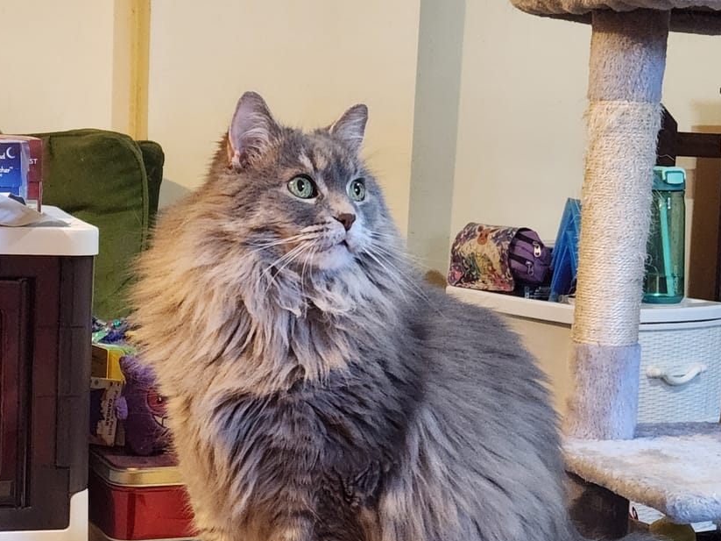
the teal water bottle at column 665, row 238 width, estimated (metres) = 0.06
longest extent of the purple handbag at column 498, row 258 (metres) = 0.16
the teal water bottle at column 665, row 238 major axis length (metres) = 0.22
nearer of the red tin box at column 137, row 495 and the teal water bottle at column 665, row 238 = red tin box
